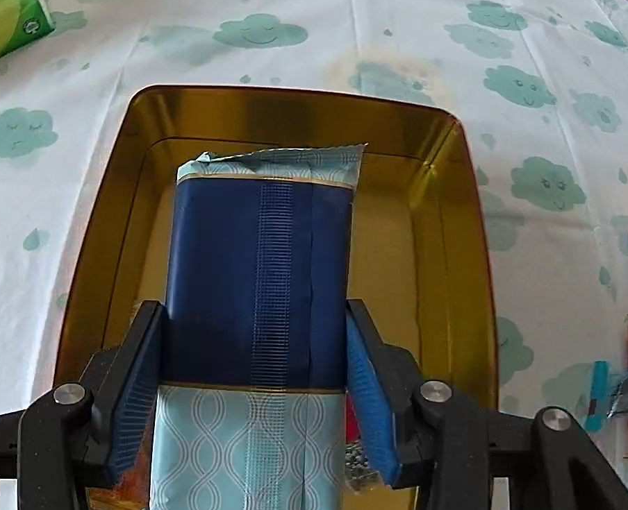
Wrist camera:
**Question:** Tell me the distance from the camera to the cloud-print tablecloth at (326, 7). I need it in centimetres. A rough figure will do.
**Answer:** About 31 cm.

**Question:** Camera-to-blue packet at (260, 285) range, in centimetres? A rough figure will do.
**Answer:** About 11 cm.

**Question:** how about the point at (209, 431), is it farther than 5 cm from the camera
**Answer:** Yes.

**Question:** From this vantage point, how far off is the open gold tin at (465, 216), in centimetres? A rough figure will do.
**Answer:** About 20 cm.

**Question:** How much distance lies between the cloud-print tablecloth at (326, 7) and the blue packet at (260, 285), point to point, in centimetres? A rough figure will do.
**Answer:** About 29 cm.

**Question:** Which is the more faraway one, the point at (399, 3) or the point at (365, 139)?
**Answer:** The point at (399, 3).

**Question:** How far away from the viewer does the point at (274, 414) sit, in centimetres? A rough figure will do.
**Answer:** About 10 cm.

